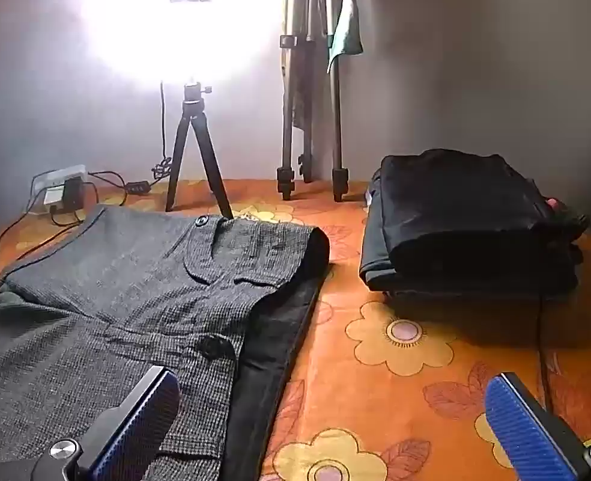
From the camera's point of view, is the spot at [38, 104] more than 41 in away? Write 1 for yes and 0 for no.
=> 0
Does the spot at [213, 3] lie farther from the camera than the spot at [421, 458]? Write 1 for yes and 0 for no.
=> 1
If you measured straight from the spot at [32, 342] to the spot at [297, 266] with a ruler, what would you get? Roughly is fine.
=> about 11 in
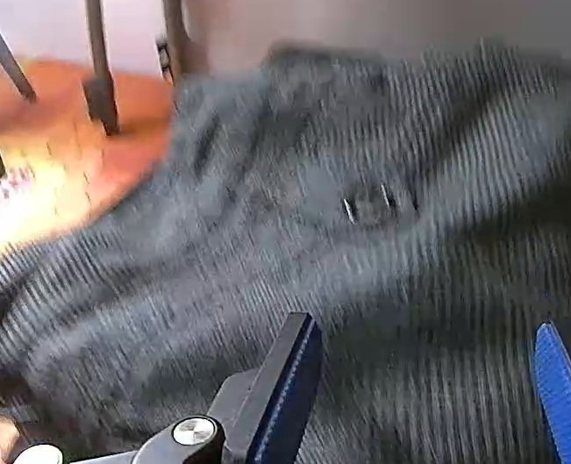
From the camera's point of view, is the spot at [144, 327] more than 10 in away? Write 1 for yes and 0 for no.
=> 0
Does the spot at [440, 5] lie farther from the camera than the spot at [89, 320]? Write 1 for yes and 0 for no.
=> 1
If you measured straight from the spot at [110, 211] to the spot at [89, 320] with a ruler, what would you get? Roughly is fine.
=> about 3 in
